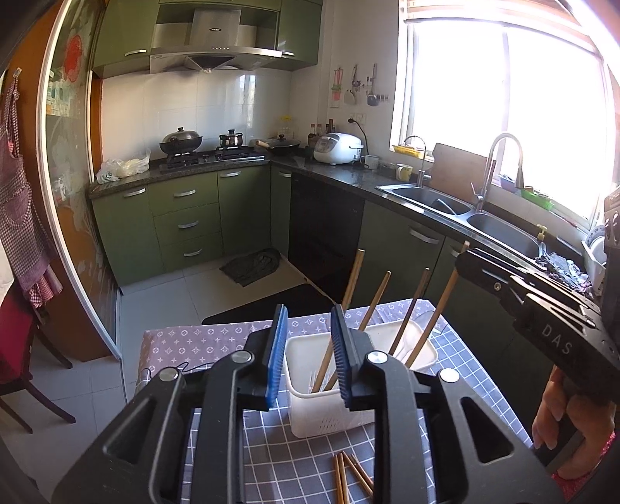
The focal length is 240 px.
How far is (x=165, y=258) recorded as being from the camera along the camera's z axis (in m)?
1.460

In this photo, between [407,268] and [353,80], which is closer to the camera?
[407,268]

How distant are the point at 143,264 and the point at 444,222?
1751mm

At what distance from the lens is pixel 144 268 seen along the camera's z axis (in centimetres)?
139.0

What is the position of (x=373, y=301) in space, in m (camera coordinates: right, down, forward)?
(0.061, 0.044, 0.214)

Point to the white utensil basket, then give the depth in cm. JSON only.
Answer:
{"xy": [329, 411], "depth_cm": 18.8}

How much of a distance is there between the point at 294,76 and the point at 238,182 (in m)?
1.269

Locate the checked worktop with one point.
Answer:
(294, 465)

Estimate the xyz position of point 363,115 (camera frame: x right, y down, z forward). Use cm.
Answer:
(40.1, -99.8, 148.1)

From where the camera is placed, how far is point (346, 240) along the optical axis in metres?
1.196

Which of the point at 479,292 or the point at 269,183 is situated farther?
the point at 269,183

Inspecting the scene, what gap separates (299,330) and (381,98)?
1584 millimetres

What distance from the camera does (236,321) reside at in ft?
4.356

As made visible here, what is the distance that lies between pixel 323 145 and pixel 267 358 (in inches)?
61.88

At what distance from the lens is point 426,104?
117.5cm

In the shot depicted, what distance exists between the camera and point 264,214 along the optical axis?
5.882ft

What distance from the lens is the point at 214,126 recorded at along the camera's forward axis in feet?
5.538

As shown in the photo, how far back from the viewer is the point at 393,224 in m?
0.917

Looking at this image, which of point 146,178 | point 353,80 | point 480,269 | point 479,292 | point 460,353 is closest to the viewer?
point 480,269
